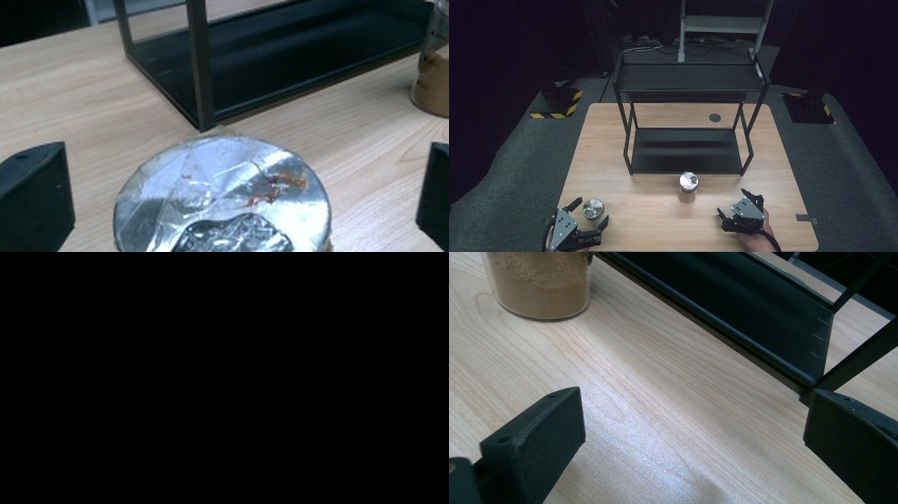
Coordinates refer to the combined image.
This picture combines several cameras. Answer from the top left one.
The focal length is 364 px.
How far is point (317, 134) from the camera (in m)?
0.252
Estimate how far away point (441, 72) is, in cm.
24.8
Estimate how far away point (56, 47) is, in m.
0.424
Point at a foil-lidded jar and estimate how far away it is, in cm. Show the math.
Pixel: (221, 224)
Edge pixels: (114, 234), (329, 234)
Span in pixels = 329 − 114 = 215 px
Real span ≈ 4.9 cm
Distance = focal length × real span / span in pixels = 364 × 4.9 / 215 = 8.3 cm
